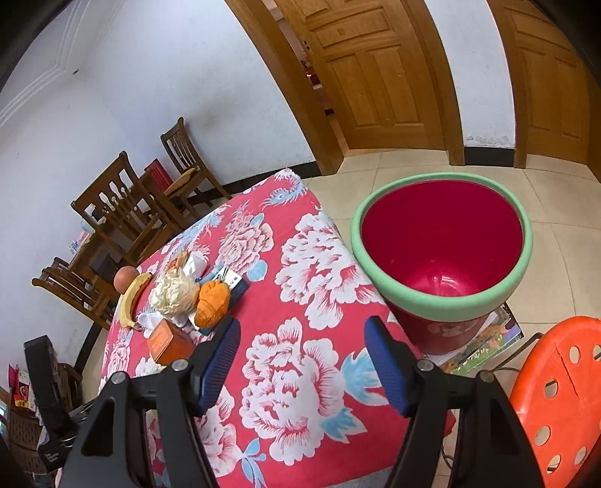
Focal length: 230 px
<question>depth of the surface at x=265, y=288
Reply in plain English.</question>
<answer>The camera depth at the surface at x=265, y=288 is 279 mm.</answer>
<question>Is the surface at x=292, y=445 out past 300 mm from the camera? True or false?</question>
<answer>false</answer>
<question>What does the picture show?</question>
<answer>A gripper is held over a red floral tablecloth with a banana and other small items on it, next to a large red and green tub on the floor.</answer>
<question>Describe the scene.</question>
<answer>A table with a red floral cloth stands in a tiled room, holding a banana, a round reddish-brown item, an orange-brown box and a cluster of other small items. A large tub, dark red inside with a pale green rim, sits on the floor beside it, near an orange plastic seat with holes. Wooden chairs and wooden doors are in the background, and two dark gripper fingers with blue tips reach in from the bottom.</answer>
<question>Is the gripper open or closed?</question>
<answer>Open</answer>
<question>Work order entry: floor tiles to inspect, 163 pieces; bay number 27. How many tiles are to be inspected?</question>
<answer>163 pieces</answer>
<question>How far off is the surface at x=428, y=408 from whoever took this picture? Reply in plain English.</question>
<answer>In camera coordinates, the surface at x=428, y=408 has a depth of 51 mm.</answer>
<question>please estimate depth for the bin at pixel x=443, y=304
Reply in plain English.</question>
<answer>Relative to the camera, the bin at pixel x=443, y=304 sits at a depth of 185 mm.</answer>
